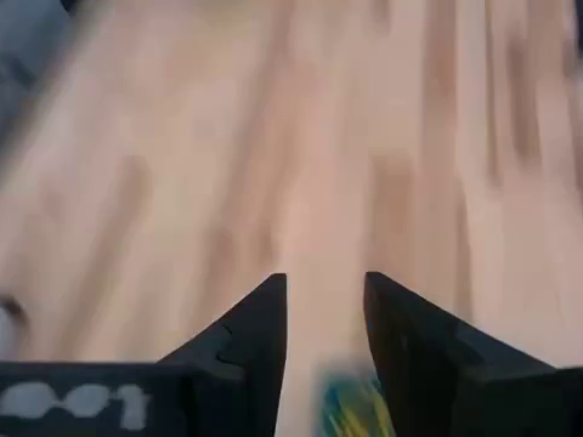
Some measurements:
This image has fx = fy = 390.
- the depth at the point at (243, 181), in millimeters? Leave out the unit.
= 423
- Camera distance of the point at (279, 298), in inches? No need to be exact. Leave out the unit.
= 3
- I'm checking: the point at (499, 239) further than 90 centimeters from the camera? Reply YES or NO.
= NO.
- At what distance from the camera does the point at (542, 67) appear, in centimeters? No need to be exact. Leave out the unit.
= 44
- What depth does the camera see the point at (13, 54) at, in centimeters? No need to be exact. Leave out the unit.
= 54
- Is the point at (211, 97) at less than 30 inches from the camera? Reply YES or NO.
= YES.
